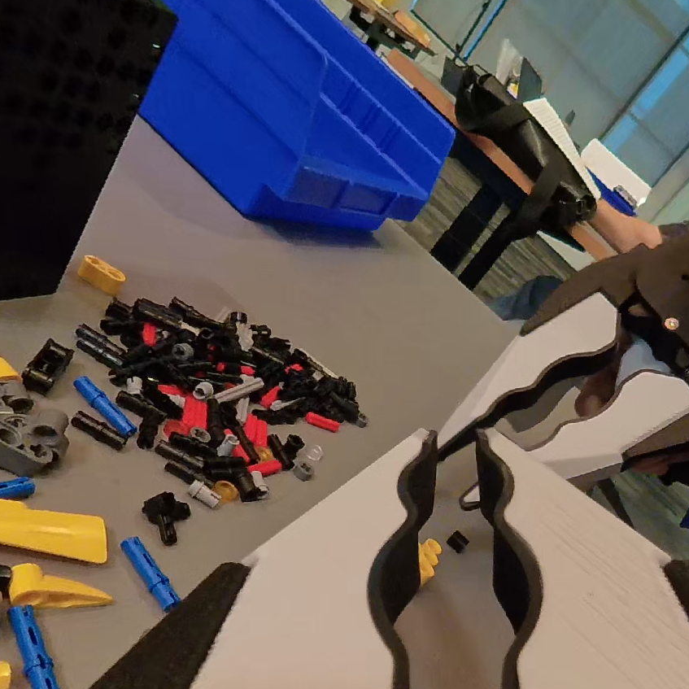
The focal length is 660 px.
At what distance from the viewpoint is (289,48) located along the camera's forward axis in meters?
0.407

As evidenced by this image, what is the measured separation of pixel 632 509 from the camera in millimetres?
2649

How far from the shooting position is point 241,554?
211mm

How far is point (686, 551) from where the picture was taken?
2.687 m

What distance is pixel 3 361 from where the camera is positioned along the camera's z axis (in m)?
0.218

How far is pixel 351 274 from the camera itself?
0.487 m

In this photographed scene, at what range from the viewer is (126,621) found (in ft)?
0.561

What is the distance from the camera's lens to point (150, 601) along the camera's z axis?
0.179 m

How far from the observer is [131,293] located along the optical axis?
305 mm
